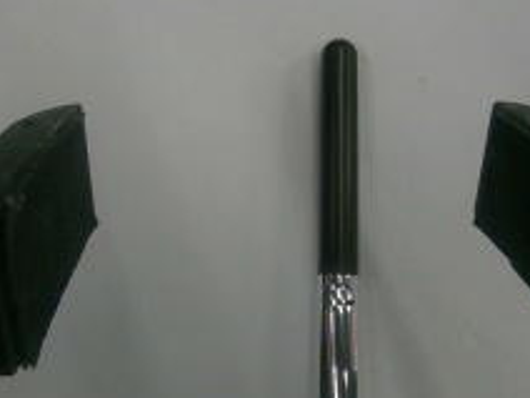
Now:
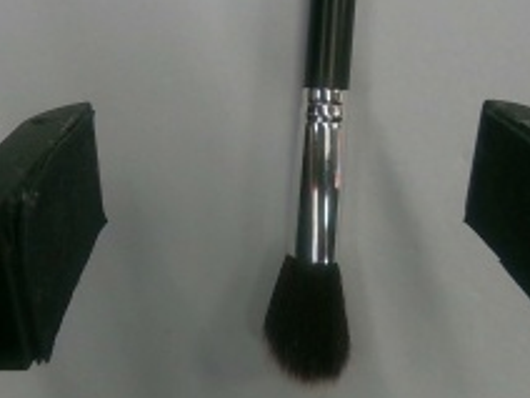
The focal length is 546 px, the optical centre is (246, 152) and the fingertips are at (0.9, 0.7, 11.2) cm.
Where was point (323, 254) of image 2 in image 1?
out of view
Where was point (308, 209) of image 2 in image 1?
[329, 391]
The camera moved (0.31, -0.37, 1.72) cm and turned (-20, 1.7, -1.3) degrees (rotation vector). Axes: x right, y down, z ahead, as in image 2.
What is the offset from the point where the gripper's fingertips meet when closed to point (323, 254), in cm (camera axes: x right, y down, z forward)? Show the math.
Match in image 1: out of view, so can't triangulate
Depth ≈ 14.4 cm
Right of the camera = (x - centre x) × depth / focal length = (323 - 246) × 14.4 / 546 = 2.0 cm
Down from the camera = (y - centre y) × depth / focal length = (254 - 152) × 14.4 / 546 = 2.7 cm
From the fingertips = (right, down, depth) - fingertips = (2.0, 2.7, 14.4) - (0.9, 0.7, 11.2) = (1.1, 2.0, 3.2) cm
Would the fingertips close on that exact spot? no
